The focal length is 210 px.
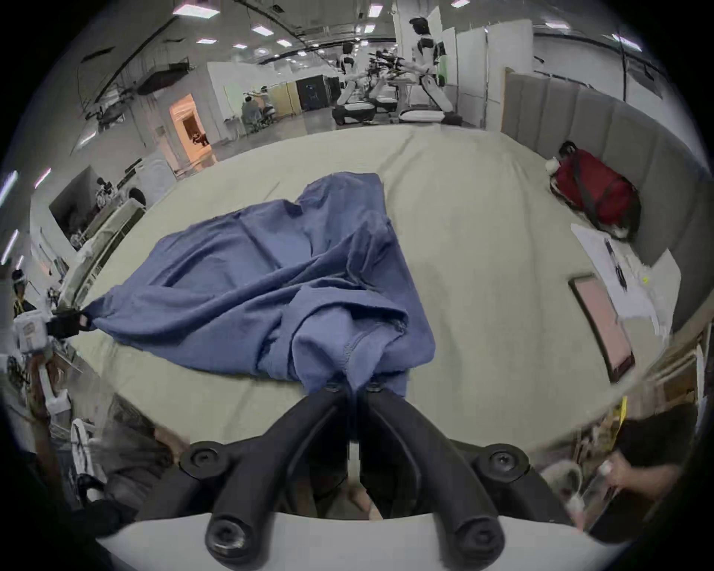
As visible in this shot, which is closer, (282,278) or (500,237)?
(282,278)

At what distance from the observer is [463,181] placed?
1.196 ft

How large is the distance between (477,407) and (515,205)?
0.360 metres

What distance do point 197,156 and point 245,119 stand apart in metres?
2.241

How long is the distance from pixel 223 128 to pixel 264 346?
767.3 cm

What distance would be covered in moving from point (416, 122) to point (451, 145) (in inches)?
71.84

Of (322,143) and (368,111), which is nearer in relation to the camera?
(322,143)

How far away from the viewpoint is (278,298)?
199 millimetres

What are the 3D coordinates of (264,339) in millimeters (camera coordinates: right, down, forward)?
(-86, 50, 179)

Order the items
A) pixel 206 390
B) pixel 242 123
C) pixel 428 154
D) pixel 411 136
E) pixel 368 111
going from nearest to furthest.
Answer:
pixel 206 390, pixel 428 154, pixel 411 136, pixel 368 111, pixel 242 123

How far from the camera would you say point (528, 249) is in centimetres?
23.7

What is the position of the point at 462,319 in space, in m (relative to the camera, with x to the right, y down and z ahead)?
(0.106, 0.034, 0.194)

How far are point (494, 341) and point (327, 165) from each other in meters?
0.527

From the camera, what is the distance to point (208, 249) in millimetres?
293

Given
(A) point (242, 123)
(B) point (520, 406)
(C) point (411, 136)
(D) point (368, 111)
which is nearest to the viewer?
(B) point (520, 406)

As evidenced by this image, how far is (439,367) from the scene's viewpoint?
0.170 m

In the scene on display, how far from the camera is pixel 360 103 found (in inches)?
104.20

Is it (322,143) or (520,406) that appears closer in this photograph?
(520,406)

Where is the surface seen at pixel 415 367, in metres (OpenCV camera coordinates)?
(0.052, 0.072, 0.174)

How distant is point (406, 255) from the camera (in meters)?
0.255

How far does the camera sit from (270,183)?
47.0cm

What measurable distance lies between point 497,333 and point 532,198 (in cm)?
35.1

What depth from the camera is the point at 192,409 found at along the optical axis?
0.158m
